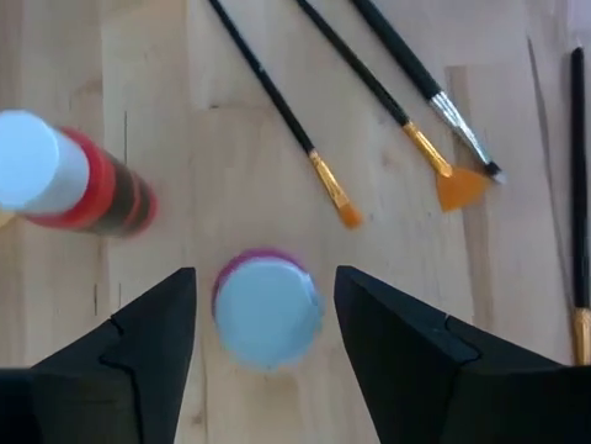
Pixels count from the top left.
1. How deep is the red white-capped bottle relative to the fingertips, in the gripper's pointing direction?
0.8 centimetres
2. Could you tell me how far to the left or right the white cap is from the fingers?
left: 0.3 centimetres
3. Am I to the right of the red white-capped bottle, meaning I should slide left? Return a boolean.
true
